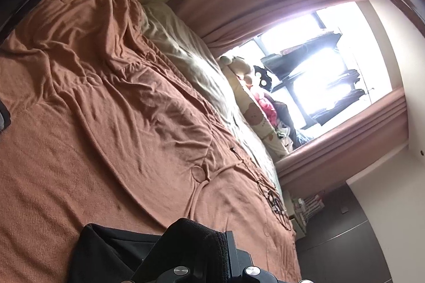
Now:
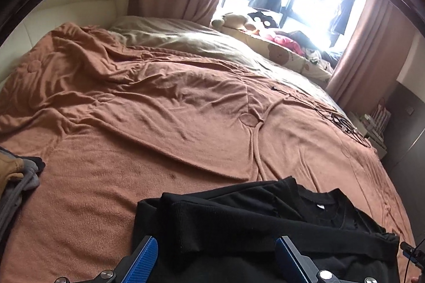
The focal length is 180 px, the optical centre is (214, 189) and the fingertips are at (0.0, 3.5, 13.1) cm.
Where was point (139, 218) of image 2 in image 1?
[82, 239]
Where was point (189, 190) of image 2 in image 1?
[128, 228]
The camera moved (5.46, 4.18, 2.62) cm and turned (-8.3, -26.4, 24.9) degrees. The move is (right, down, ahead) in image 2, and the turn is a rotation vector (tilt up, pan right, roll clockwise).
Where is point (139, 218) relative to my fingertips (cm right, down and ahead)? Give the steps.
Match in image 1: (82, 239)
Lens distortion: too large to triangulate
Depth ≈ 19.5 cm
Right of the camera ≈ -8.8 cm
Down from the camera ≈ 3.4 cm
From the fingertips = (right, down, depth) − fingertips = (-8.8, 3.4, 19.5) − (0.0, 3.5, 13.1) = (-8.8, -0.1, 6.4) cm
Is that point where the fingertips would close? no
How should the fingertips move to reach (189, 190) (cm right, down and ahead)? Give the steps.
Match in image 1: (128, 228)
Lens distortion: too large to triangulate
Depth ≈ 25.6 cm
Right of the camera = (x − centre x) × depth ÷ focal length = (189 − 214) × 25.6 ÷ 180 = -3.6 cm
Down from the camera = (y − centre y) × depth ÷ focal length = (190 − 189) × 25.6 ÷ 180 = 0.1 cm
From the fingertips = (right, down, depth) − fingertips = (-3.6, 0.1, 25.6) − (0.0, 3.5, 13.1) = (-3.6, -3.4, 12.5) cm
Is that point where the fingertips would close? no
